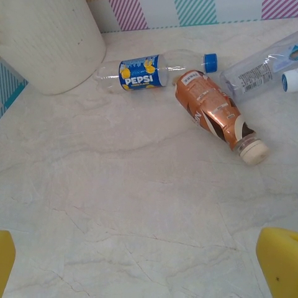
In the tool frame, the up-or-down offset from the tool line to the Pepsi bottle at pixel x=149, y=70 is 0.008 metres up.
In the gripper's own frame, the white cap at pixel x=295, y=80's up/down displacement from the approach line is 0.014 metres up.
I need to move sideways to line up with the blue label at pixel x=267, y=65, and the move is 0.189 metres to the right.
